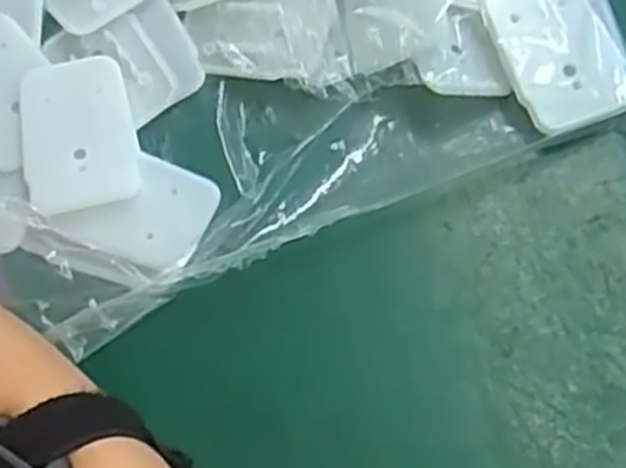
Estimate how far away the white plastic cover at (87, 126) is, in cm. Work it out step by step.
Edge pixels: (81, 58), (81, 210)
Physical size ~ 6.1 cm
Size in the image = 210 - 58 = 152 px
Focal length ~ 850 px
Depth = focal length * physical size / size in the image = 850 * 6.1 / 152 = 34.1 cm
